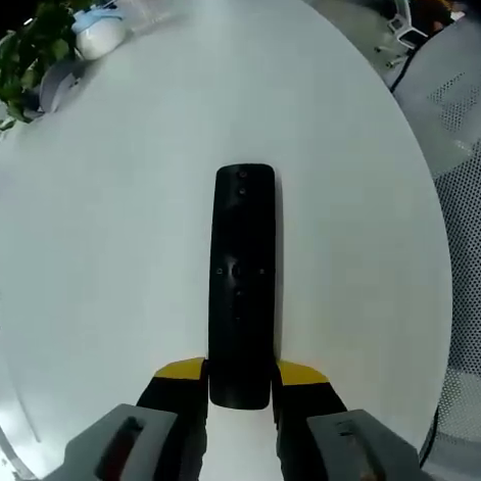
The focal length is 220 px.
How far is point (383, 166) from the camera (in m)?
0.134
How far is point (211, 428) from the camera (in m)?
0.123
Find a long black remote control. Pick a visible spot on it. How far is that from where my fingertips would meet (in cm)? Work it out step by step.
Where the fingertips would meet: pixel (238, 334), depth ≈ 12.4 cm
Long black remote control: pixel (242, 267), depth ≈ 11.5 cm
Ahead = object depth − fingertip depth = 11.5 − 12.4 = -0.9 cm
Right of the fingertips ≈ 0.3 cm
Down from the fingertips ≈ -4.2 cm
Straight-line distance = √(ahead² + right² + down²) = √((-0.9)² + 0.3² + (-4.2)²) = 4.3 cm
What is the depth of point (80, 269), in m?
0.156
